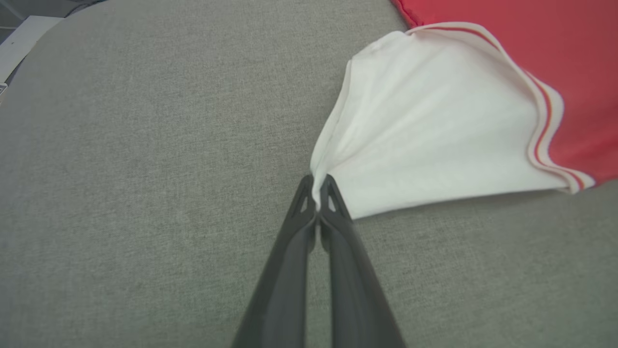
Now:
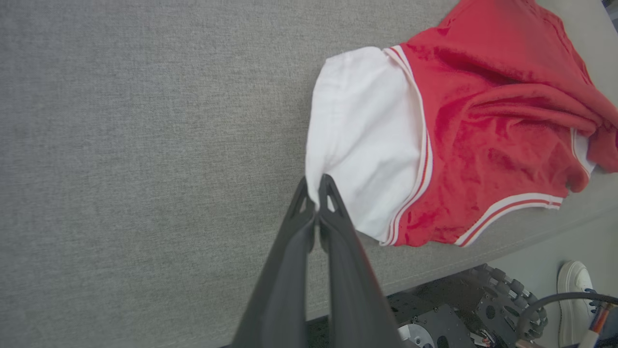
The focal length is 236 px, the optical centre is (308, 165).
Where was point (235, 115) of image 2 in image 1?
[433, 295]
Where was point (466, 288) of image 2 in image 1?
out of view
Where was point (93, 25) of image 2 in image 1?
[264, 207]
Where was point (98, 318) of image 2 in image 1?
out of view
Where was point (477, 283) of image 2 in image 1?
out of view
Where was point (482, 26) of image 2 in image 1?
out of view
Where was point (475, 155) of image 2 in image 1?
out of view
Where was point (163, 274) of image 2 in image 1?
out of view
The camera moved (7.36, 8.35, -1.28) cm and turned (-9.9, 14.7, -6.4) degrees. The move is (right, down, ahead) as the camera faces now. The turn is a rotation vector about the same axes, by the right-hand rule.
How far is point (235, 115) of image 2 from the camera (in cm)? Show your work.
Same point in image 1: (433, 295)
Lens distortion: small
Corrected for the turn = (433, 295) rotated by (9.9, -14.7, 6.4) degrees = (347, 246)
Parallax in y = 246 - 115 = 131 px
Pixels from centre = 246 - 165 = 81 px
Depth = (focal length · move down - pixels from centre · move ahead) / parallax = (236 · 8.35 - 81 · (-1.28)) / 131 = (1970.6 - (-103.68)) / 131 = 2074.28 / 131 = 15.8 cm
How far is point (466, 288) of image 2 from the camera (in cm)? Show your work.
Same point in image 1: out of view, so can't triangulate
Estimated depth ≈ 42.2 cm
